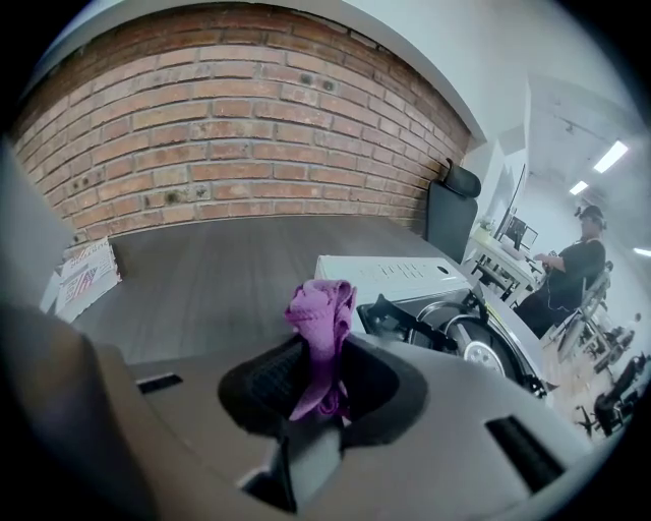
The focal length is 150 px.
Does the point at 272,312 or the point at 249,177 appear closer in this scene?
the point at 272,312

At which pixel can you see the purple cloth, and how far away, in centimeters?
[323,303], 9.7 centimeters

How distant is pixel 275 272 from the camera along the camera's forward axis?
28.8cm

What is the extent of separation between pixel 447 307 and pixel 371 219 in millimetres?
549

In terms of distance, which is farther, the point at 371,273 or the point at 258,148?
the point at 258,148

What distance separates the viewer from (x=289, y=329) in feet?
0.650

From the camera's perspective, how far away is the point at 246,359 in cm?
6.2

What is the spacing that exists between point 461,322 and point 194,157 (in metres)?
0.648

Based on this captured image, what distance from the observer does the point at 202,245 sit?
1.032 feet

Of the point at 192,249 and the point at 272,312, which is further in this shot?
the point at 192,249

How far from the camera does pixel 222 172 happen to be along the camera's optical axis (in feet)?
1.197

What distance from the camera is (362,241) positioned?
1.489 feet

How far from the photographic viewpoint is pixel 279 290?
0.252m

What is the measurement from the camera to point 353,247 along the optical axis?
0.413 metres

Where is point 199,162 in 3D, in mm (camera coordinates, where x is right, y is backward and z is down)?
(-349, -320, -267)

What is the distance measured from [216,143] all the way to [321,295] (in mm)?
498

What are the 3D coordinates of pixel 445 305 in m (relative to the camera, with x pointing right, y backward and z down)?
(0.148, -0.155, 0.060)

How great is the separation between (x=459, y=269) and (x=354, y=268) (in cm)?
46.8
